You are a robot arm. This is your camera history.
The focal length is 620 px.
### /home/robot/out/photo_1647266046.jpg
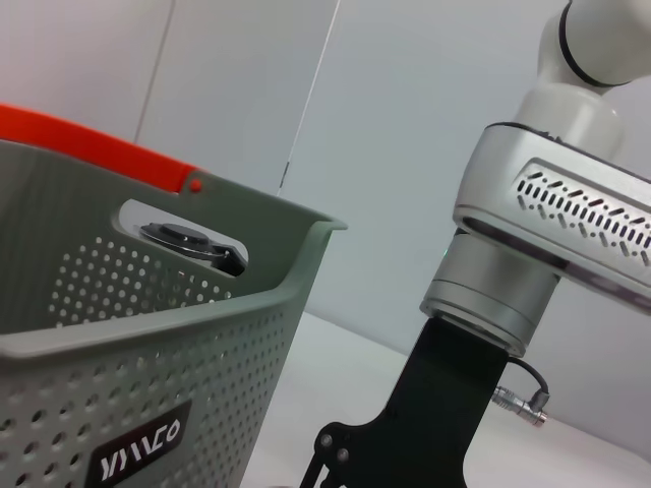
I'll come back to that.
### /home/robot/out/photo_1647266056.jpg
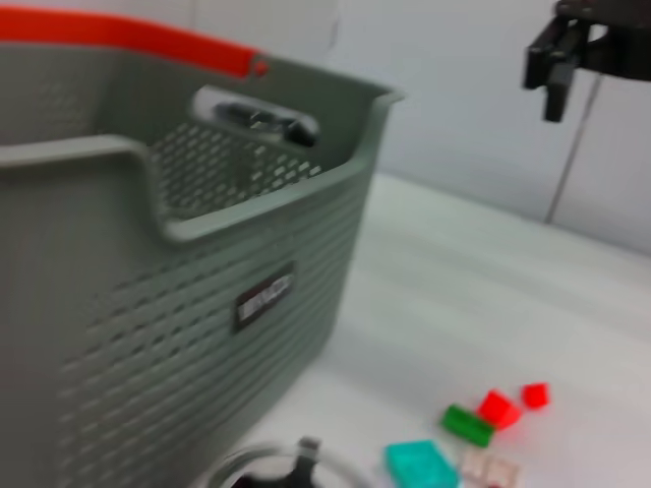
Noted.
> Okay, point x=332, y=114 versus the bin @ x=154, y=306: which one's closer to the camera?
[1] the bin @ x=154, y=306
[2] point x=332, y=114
[1] the bin @ x=154, y=306
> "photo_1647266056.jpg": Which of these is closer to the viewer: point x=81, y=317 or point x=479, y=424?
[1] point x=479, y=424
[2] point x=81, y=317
[2] point x=81, y=317
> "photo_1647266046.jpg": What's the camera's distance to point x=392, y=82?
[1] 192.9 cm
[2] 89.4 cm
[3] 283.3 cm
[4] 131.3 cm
[2] 89.4 cm
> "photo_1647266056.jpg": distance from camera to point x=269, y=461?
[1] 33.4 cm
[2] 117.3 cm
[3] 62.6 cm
[1] 33.4 cm
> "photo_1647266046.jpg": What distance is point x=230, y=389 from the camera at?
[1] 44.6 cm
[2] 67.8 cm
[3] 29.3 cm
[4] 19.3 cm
[3] 29.3 cm
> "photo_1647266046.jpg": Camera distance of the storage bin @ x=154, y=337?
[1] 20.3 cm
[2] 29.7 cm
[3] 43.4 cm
[1] 20.3 cm
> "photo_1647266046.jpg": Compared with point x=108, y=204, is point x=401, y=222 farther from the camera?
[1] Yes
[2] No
[1] Yes
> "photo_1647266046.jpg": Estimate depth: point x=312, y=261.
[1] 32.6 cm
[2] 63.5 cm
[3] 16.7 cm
[1] 32.6 cm
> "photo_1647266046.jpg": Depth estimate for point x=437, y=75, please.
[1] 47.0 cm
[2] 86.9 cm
[2] 86.9 cm
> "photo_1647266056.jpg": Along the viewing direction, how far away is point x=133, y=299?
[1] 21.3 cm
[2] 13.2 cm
[1] 21.3 cm
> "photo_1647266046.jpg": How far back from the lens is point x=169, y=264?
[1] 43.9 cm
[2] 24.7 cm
[1] 43.9 cm
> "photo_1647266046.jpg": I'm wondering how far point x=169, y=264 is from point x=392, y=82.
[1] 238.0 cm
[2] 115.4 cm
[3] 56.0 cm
[3] 56.0 cm
